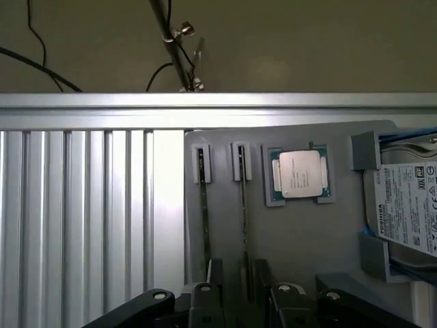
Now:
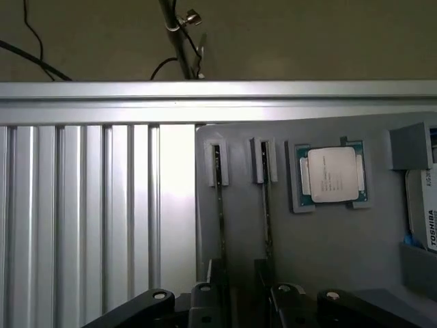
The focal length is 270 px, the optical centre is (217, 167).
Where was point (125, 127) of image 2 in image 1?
[124, 132]
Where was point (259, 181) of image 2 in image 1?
[236, 179]
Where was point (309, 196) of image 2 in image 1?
[280, 192]
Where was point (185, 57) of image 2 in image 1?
[181, 64]
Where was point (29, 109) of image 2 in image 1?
[40, 117]
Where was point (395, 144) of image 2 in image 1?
[354, 148]
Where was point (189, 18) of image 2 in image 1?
[184, 30]
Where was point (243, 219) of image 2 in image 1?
[224, 211]
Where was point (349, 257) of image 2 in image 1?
[315, 245]
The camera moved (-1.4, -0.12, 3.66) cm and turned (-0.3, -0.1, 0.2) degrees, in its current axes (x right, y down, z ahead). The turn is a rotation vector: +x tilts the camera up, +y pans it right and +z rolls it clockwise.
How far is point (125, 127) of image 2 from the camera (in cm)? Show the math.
Same point in image 1: (124, 132)
Lens distortion: small
Corrected for the turn = (124, 132) rotated by (0.3, 0.1, -0.2) degrees = (124, 131)
Shift in y = 131 - 127 = 4 px, too small to triangulate
Depth: about 22.9 cm
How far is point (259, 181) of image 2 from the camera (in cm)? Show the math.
Same point in image 1: (236, 179)
Lens distortion: small
Corrected for the turn = (236, 179) rotated by (0.3, 0.1, -0.2) degrees = (237, 178)
Shift in x = 237 - 259 = -22 px
Pixels from centre = 237 - 217 = 20 px
Depth = (focal length * move right - pixels from centre * move ahead) / shift = (270 * (-1.4) - 20 * 3.66) / (-22) = (-378 - 73.2) / (-22) = -451.2 / (-22) = 20.5 cm
